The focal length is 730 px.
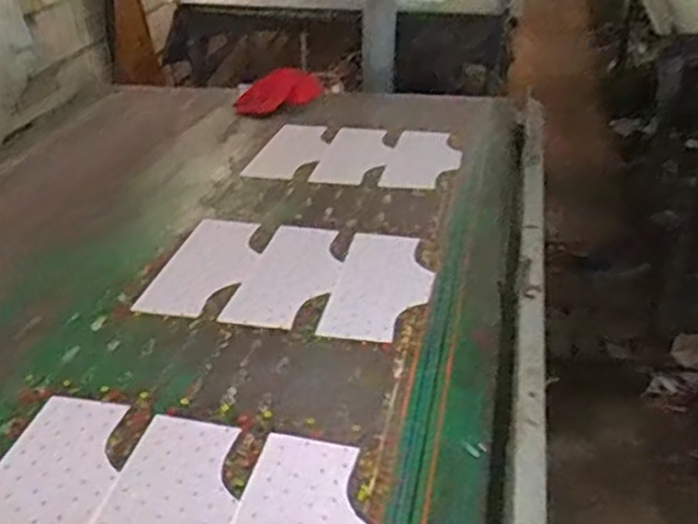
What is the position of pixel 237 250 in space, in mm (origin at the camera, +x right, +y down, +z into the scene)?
(-192, -20, 1254)

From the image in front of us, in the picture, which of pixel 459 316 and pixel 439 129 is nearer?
pixel 459 316

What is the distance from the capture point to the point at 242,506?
78.1 cm

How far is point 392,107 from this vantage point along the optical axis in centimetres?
183.1

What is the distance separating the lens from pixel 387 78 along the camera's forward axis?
9.016ft

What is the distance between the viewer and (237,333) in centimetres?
104.9

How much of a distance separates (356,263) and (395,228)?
0.421ft

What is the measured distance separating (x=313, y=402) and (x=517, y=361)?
27.8 cm

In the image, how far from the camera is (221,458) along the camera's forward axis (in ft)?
2.75

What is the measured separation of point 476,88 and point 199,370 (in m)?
1.84

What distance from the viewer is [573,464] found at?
1.99 metres

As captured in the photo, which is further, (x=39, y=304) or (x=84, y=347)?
(x=39, y=304)

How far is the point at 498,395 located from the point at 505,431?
0.05 m

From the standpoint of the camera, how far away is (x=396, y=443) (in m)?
0.87

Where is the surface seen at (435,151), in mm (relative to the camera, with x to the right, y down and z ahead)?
(194, -248, 1648)

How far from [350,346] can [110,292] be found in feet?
1.35

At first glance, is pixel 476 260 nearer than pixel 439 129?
Yes

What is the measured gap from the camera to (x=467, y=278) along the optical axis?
1.19 m

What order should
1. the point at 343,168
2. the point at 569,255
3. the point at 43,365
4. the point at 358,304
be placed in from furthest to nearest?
the point at 569,255 → the point at 343,168 → the point at 358,304 → the point at 43,365

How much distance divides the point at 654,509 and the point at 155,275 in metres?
1.46

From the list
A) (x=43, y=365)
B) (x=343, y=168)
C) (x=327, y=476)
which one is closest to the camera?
(x=327, y=476)

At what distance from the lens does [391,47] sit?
8.577 feet

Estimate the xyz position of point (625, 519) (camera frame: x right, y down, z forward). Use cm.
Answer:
(71.6, 66.7, 192.7)
